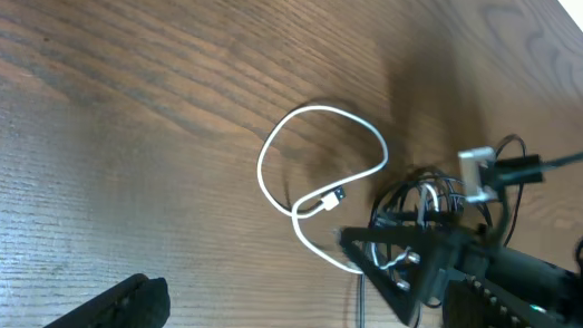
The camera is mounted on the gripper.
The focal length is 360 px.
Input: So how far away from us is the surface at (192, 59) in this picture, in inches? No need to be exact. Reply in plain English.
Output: Approximately 11 in.
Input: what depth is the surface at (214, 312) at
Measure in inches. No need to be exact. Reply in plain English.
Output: I'd say 12 in.
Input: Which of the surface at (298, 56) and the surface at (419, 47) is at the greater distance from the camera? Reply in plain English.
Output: The surface at (419, 47) is the farther one.
